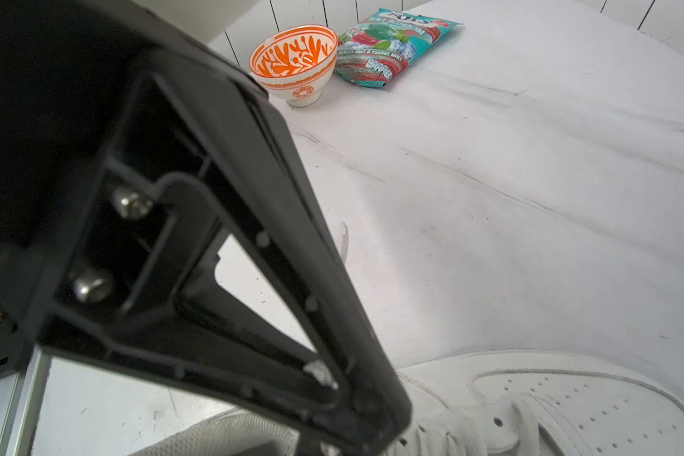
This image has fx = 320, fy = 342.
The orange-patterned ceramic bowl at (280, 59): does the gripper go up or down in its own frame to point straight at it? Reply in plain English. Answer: To aim directly at the orange-patterned ceramic bowl at (280, 59), the end effector must shift, in its own frame, up.
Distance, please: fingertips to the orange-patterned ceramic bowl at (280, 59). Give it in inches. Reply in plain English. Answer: From the end effector fingertips to the orange-patterned ceramic bowl at (280, 59) it is 17.5 inches.
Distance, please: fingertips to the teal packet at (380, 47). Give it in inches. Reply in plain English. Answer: From the end effector fingertips to the teal packet at (380, 47) it is 17.0 inches.
